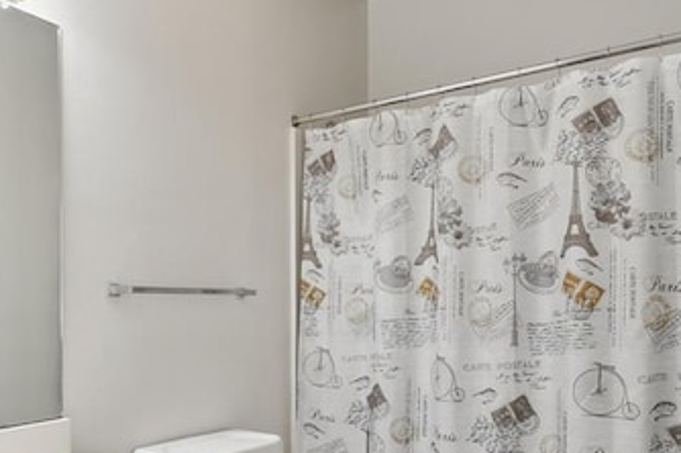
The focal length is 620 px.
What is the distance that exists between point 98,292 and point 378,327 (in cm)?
104

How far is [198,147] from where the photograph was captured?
2.04 metres

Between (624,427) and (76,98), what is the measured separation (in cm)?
178

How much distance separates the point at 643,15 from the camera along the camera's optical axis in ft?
8.66

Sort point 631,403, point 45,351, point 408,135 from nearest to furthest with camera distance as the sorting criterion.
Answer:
point 45,351
point 631,403
point 408,135

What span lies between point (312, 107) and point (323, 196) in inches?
17.3

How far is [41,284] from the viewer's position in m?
1.45

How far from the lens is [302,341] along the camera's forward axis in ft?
7.94

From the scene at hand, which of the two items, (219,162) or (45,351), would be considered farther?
(219,162)

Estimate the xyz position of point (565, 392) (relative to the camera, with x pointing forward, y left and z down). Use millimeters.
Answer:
(1974, -653, 506)

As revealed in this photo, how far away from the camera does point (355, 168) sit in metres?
2.38

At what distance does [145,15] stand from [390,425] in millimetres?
1577

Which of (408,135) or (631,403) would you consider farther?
(408,135)

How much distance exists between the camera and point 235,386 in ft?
6.91

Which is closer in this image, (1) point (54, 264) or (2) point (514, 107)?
(1) point (54, 264)

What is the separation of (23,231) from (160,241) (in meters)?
0.47

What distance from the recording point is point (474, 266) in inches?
84.6

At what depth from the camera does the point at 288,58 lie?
2532 mm

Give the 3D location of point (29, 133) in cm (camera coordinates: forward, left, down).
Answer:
(148, 78, -24)

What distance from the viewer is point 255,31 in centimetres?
236

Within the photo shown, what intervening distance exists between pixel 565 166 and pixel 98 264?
141 cm

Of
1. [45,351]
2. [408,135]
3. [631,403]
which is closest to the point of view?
[45,351]

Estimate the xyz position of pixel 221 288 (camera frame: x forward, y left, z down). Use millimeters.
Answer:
(2074, 412, 213)
